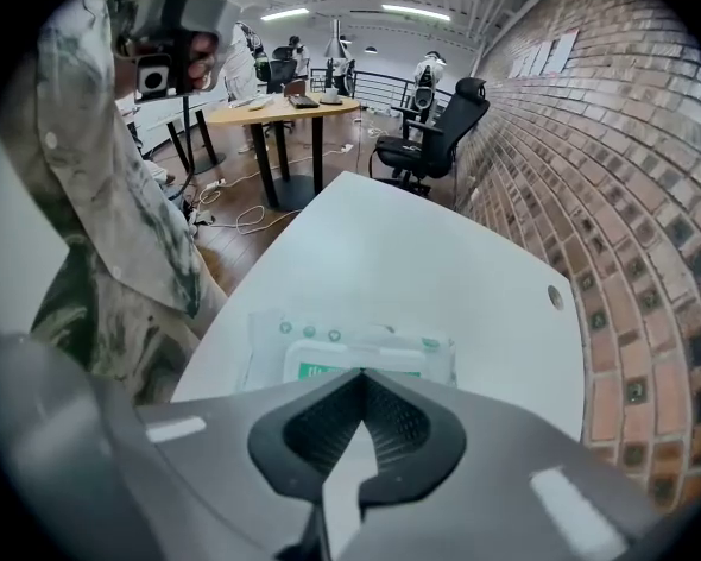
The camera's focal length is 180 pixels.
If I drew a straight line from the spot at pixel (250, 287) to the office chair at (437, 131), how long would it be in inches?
49.6 in.
